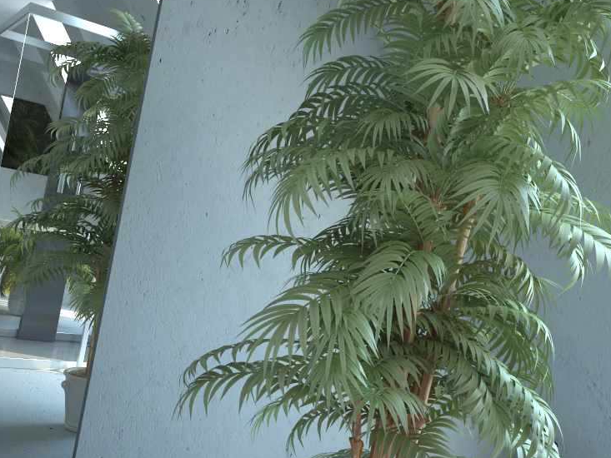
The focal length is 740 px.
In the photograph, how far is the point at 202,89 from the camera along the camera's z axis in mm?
2520

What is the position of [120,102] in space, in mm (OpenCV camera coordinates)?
(-588, -402, 2394)

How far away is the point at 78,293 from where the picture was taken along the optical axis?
2374mm

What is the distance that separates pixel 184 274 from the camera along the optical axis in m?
2.54

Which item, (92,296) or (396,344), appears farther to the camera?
(92,296)

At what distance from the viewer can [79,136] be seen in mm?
2338

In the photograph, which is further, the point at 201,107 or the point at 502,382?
the point at 201,107

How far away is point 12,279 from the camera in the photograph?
7.44 ft

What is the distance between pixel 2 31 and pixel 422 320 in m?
1.49

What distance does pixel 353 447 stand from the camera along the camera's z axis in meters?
1.69

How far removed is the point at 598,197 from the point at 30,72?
180 cm

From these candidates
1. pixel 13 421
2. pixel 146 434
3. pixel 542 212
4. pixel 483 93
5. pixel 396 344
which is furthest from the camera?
pixel 146 434

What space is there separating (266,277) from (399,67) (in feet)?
4.00

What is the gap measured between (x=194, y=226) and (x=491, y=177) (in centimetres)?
126

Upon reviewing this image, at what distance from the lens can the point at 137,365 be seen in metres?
2.48

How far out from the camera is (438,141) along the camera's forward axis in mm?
1710

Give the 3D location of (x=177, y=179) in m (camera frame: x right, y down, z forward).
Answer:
(-0.43, -0.17, 2.50)

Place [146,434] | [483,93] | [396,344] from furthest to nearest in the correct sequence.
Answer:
[146,434]
[396,344]
[483,93]

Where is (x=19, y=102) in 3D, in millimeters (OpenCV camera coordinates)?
(-845, -376, 2241)

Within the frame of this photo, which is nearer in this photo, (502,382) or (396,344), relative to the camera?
(502,382)

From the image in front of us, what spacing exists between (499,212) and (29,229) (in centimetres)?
154

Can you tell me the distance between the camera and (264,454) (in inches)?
109

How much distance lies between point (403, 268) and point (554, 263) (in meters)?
1.39
